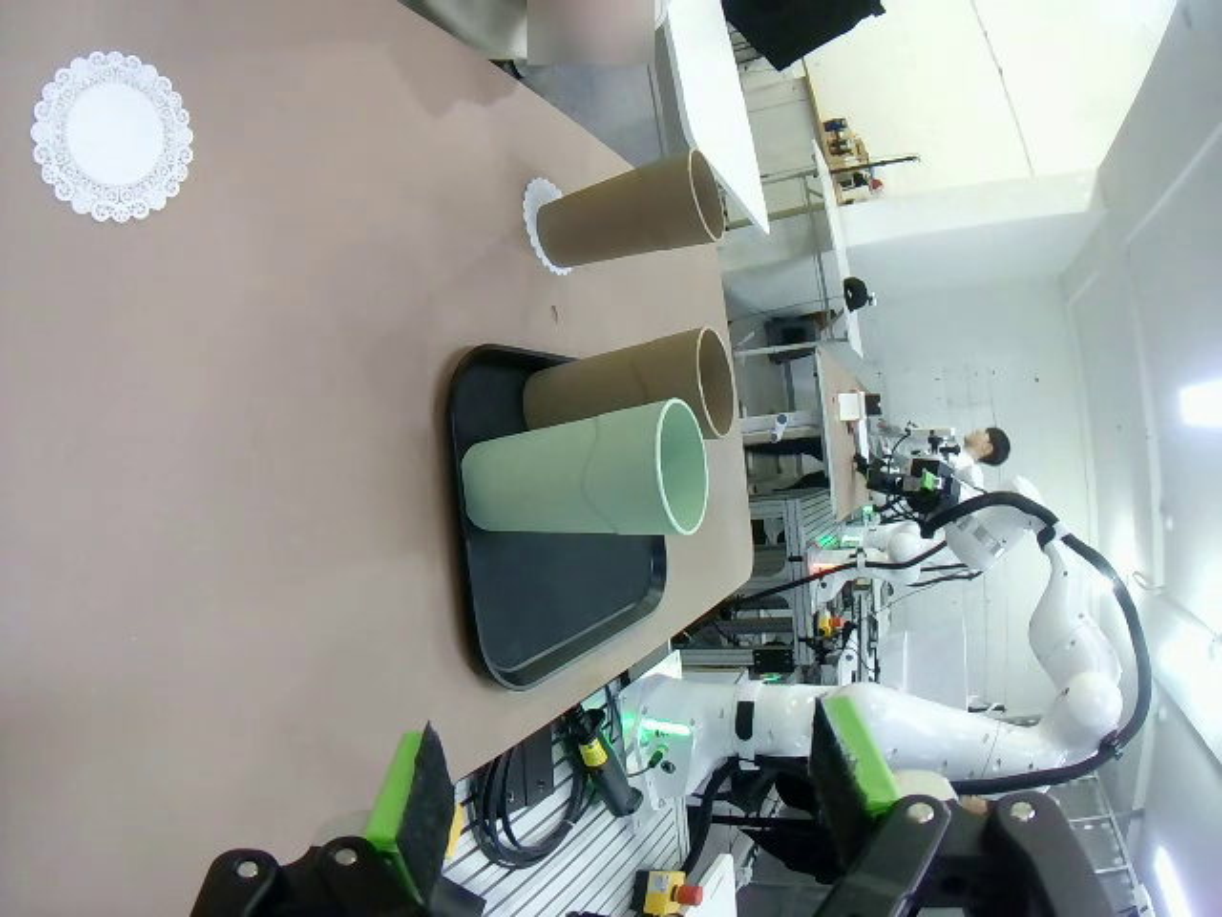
What displacement of the pale mint green tumbler at (x=621, y=472), in camera-frame left/right, up/down and forward/back, would make it coincide with the tan cup at (x=663, y=205)? (in cm) A rough figure will do.
4 cm to the right, then 22 cm up, then 13 cm forward
Is the pale mint green tumbler over 10 cm across?
No
Should the tan cup go down or up in the frame in order to reach the tray at (x=548, y=597)?
Down
